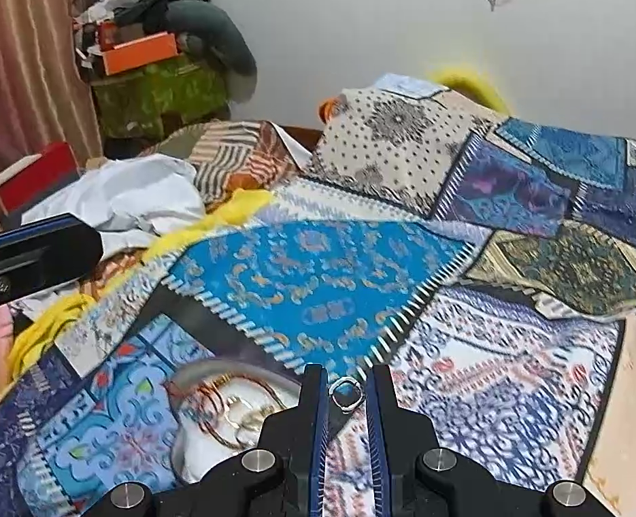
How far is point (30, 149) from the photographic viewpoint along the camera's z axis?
1.47 meters

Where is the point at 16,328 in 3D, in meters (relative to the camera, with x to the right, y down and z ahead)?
(-0.502, 0.110, 0.560)

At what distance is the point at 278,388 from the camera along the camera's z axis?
0.867 ft

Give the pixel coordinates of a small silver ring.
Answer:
[346, 394]

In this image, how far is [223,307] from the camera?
343mm

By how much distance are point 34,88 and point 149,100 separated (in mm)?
569

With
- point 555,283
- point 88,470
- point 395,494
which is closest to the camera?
point 395,494

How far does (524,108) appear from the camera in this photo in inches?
49.58

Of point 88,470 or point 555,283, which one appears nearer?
point 88,470

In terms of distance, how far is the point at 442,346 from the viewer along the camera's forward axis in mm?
310

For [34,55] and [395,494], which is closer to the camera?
[395,494]

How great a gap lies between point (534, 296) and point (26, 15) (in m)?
1.97

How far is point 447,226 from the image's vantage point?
48.9cm

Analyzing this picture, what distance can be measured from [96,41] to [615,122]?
77.70 inches

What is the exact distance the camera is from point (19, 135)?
1404mm

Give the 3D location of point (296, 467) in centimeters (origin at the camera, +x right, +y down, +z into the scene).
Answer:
(-0.5, 4.1, 7.5)

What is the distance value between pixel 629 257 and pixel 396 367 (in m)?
0.34

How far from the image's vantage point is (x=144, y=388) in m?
0.29
